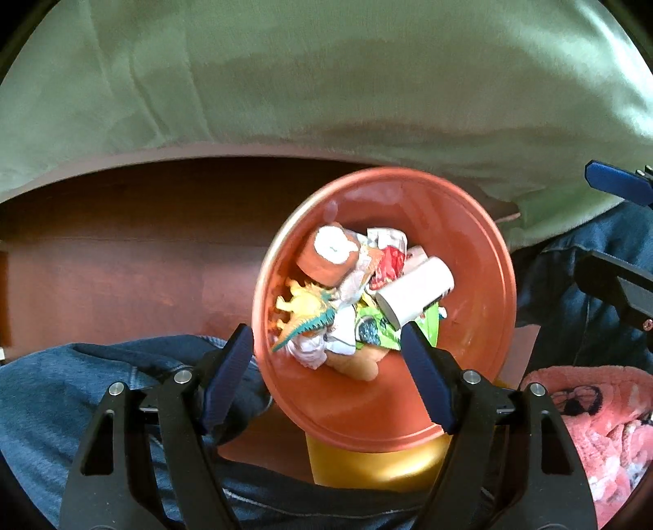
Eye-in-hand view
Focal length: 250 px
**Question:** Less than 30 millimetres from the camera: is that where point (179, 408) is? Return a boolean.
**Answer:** false

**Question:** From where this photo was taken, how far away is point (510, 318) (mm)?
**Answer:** roughly 191 millimetres

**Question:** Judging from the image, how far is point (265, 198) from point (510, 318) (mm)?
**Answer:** roughly 413 millimetres

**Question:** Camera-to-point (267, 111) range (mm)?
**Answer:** roughly 141 millimetres

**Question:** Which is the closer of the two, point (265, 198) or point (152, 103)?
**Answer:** point (152, 103)

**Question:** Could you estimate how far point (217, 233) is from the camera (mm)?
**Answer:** roughly 420 millimetres

